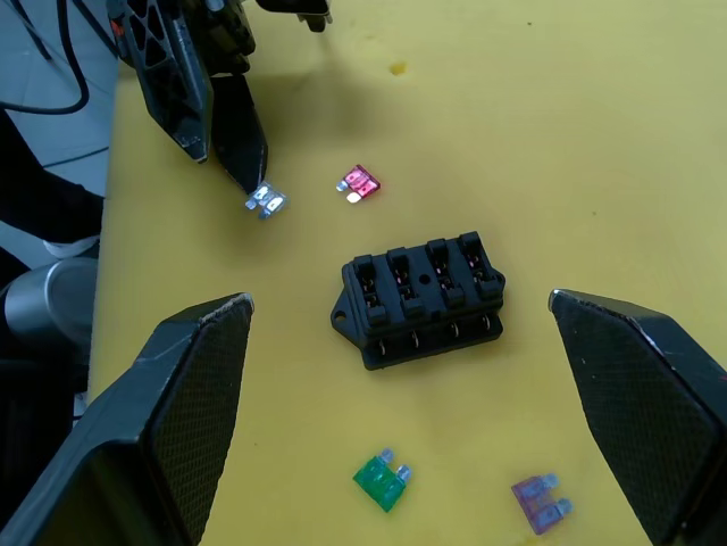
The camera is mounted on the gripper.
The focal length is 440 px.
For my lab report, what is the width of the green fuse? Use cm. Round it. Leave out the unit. 2
